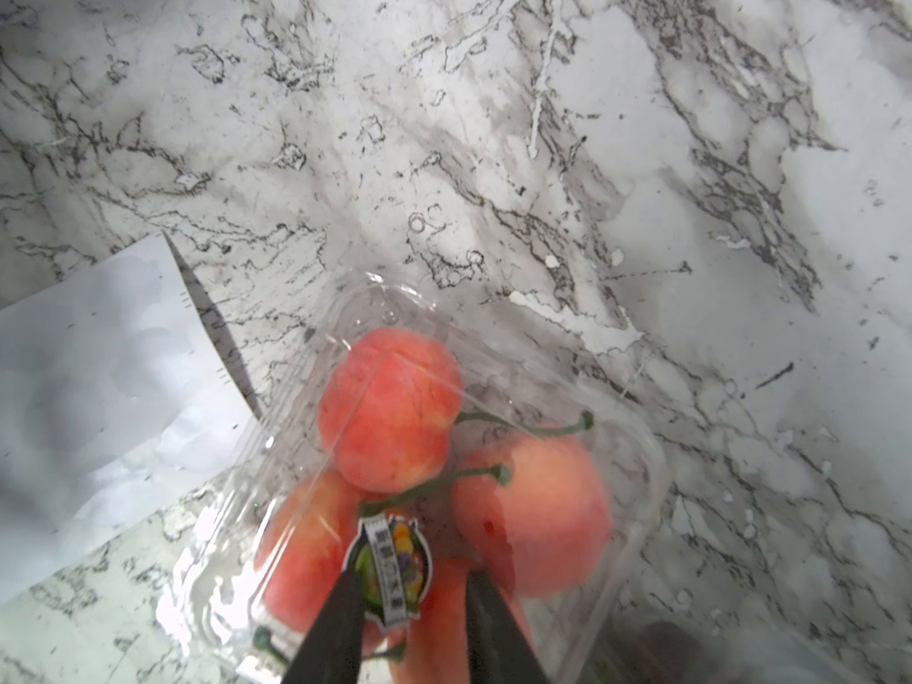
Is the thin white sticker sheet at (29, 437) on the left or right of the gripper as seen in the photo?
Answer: left
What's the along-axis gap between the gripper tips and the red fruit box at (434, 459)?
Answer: about 0.027 m
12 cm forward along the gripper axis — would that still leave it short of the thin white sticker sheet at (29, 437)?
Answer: no
